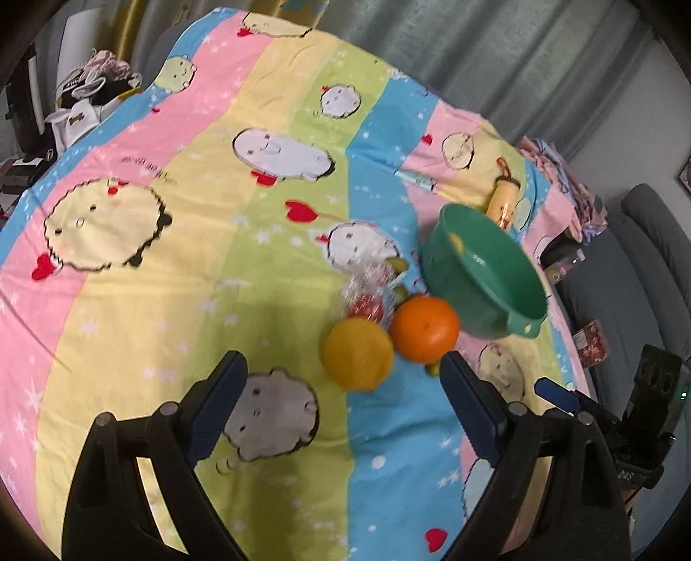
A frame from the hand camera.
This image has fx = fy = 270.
The yellow fruit at (357, 353) is how far from the camera?
A. 180mm
B. 394mm
A. 180mm
Length of the straight line joining pixel (225, 245) and the yellow fruit at (357, 353)?
A. 155mm
B. 40mm
C. 79mm
A. 155mm
What is the distance between the camera and pixel (207, 395)?
A. 53mm
B. 37mm
C. 75mm
C. 75mm
Please estimate how far pixel (329, 410) lies from pixel (141, 294).
A. 87mm
B. 174mm
B. 174mm
If I'm looking through this camera, how far away is pixel (329, 410)?
A. 339mm
B. 101mm
C. 55mm
D. 185mm
D. 185mm
Now find how far pixel (207, 395) is from pixel (342, 165).
A. 168mm
B. 423mm
C. 672mm
D. 267mm
B. 423mm
